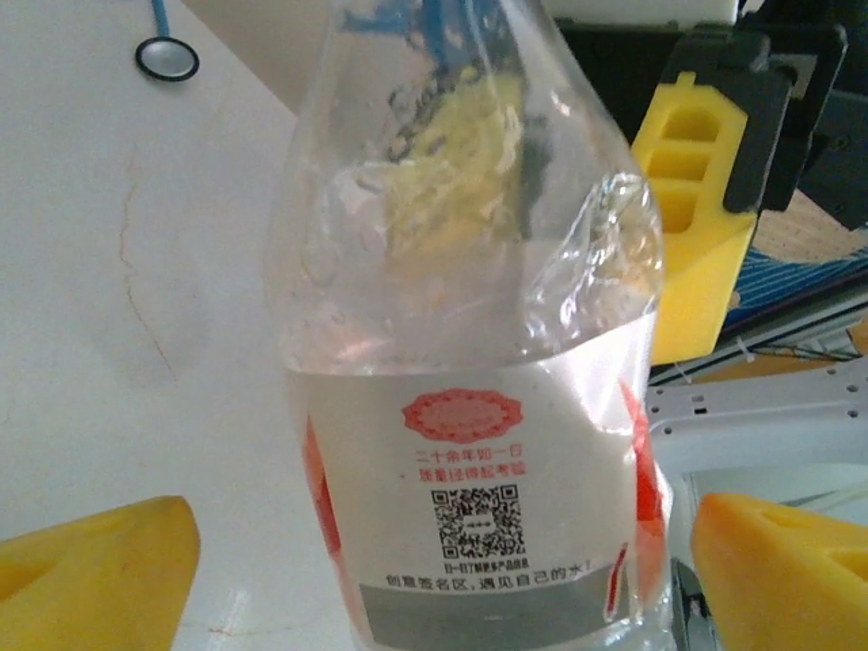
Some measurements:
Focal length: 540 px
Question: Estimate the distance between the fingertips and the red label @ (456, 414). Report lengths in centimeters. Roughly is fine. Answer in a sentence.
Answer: Right now, the red label @ (456, 414) is 4 centimeters from the gripper tips.

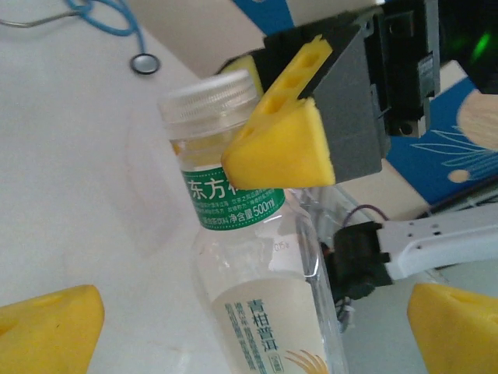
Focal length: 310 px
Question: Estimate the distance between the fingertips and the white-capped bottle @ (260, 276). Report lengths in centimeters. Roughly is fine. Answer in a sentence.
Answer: Right now, the white-capped bottle @ (260, 276) is 3 centimeters from the gripper tips.

